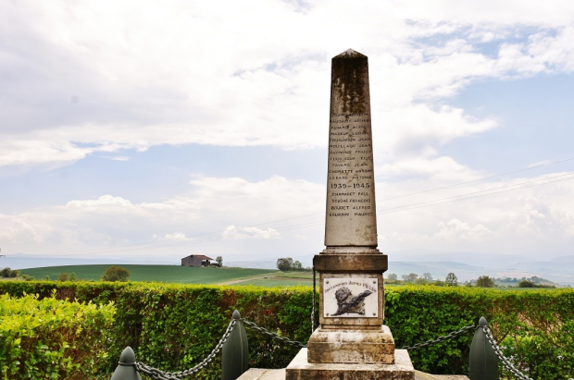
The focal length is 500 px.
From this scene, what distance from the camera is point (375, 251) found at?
6623mm

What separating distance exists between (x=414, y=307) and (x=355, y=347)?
214 centimetres

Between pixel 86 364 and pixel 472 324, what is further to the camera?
pixel 472 324

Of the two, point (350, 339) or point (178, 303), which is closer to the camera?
point (350, 339)

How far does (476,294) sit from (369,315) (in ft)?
7.80

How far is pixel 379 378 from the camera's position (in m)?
5.88

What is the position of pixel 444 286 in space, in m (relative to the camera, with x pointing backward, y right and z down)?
(-8.89, 2.85, 1.73)

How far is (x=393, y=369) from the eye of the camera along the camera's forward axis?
19.4ft

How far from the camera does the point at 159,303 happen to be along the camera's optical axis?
9418mm

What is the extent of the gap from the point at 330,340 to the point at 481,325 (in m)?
2.31

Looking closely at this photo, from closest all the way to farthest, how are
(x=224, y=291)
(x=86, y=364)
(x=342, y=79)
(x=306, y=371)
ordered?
(x=86, y=364) < (x=306, y=371) < (x=342, y=79) < (x=224, y=291)

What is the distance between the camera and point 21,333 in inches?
145

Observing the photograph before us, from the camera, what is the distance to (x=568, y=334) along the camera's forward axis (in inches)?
295

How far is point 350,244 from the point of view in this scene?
262 inches

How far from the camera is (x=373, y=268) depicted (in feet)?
21.2

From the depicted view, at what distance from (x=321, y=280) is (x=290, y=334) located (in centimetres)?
225

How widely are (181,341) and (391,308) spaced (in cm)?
382

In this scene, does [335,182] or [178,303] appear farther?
[178,303]

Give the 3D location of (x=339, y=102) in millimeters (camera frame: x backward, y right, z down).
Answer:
(-7058, 741, -1240)

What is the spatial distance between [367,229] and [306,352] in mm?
1880

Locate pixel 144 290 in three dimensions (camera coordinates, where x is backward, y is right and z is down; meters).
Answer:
(-9.60, -2.70, 1.92)

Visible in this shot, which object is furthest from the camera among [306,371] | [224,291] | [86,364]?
[224,291]

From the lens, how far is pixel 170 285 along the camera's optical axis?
31.6ft
